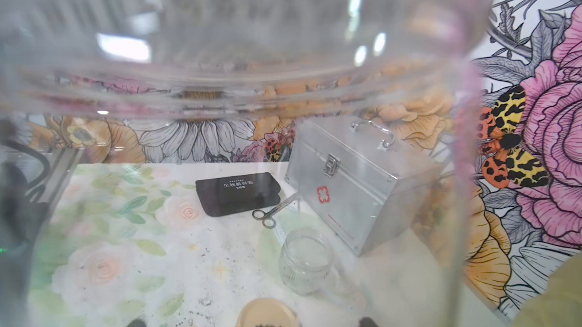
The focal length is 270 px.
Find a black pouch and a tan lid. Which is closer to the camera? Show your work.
Black pouch: at (227, 195), depth ≈ 55.9 cm
Tan lid: at (259, 307), depth ≈ 37.9 cm
Depths: 37.9 < 55.9
Answer: tan lid
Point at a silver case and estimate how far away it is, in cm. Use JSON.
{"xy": [377, 185], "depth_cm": 44.8}
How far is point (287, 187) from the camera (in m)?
0.616
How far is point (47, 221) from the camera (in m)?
0.439
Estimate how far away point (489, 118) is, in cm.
46.0
